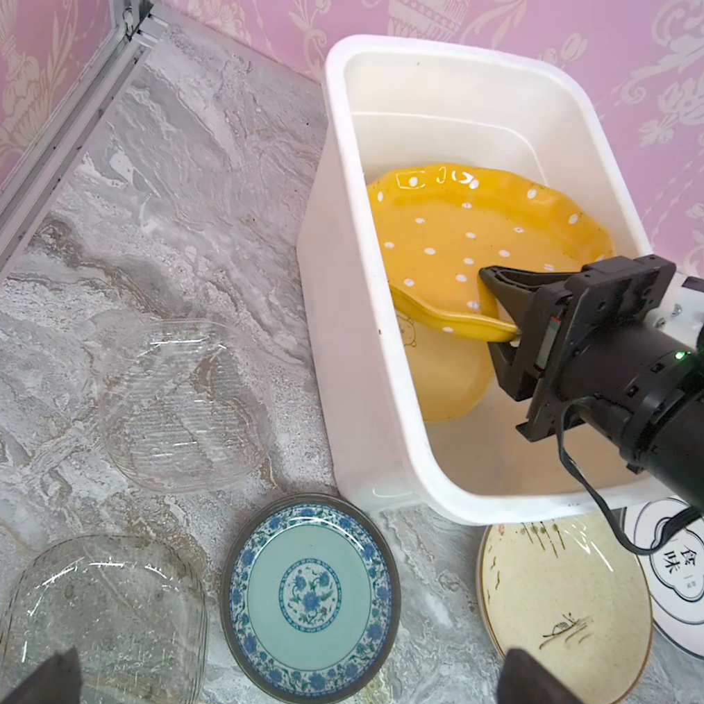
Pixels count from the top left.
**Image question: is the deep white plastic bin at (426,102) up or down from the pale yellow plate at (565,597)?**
up

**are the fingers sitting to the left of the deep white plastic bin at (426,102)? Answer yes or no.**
Yes.

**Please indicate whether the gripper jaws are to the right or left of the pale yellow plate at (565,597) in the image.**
left

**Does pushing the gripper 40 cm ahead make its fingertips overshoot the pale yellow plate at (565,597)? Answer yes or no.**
Yes.

